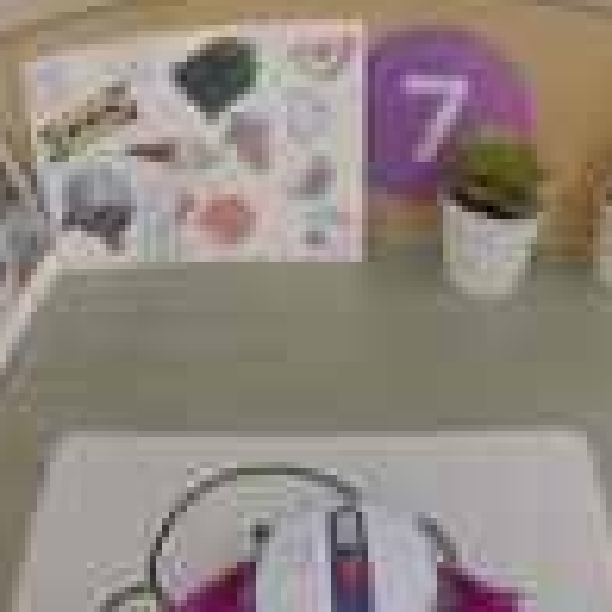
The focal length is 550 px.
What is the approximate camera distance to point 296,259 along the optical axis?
349mm

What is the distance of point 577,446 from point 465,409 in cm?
5.8

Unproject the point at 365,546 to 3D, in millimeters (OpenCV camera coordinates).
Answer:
(15, 61, 130)

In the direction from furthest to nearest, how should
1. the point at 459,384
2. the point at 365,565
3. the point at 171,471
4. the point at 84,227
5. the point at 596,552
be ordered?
the point at 84,227
the point at 459,384
the point at 171,471
the point at 596,552
the point at 365,565

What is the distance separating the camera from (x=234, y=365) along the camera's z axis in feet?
0.93

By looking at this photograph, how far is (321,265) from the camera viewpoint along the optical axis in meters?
0.34

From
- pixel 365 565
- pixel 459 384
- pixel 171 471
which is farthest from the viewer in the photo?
pixel 459 384

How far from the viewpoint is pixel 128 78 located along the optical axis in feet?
0.96

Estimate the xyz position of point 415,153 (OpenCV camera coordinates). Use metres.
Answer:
(0.065, -0.094, 0.319)

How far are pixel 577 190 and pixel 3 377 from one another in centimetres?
37.8

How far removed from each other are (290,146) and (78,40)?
0.15 m

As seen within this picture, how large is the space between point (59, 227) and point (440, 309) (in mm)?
255

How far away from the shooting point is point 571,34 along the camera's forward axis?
261 mm

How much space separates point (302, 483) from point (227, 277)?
15.6cm

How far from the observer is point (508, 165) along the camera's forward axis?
10.76 inches

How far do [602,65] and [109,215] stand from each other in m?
0.32

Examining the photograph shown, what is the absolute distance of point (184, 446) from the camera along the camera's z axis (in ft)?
0.80

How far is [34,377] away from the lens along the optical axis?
287 mm

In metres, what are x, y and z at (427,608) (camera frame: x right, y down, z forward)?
(0.029, 0.072, 0.115)

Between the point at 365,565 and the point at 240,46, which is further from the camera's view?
the point at 240,46

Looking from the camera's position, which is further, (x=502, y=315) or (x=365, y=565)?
(x=502, y=315)

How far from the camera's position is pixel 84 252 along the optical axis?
356 millimetres

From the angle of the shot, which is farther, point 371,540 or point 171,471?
point 171,471
